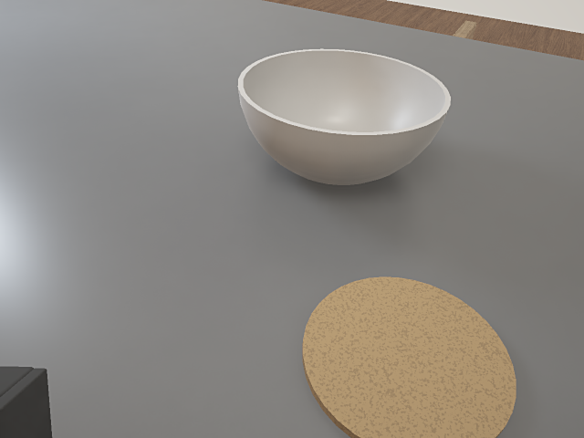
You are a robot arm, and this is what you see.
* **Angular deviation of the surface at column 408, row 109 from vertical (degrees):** 28°
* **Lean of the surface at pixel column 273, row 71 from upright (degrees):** 8°
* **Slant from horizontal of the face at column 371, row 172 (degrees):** 60°
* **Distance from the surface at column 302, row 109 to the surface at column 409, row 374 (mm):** 211 mm
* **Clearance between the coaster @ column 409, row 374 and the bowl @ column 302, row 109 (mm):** 61 mm
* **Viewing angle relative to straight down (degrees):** 51°
